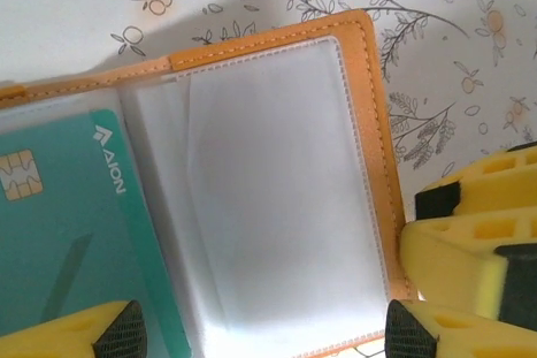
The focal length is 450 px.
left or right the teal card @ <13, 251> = left
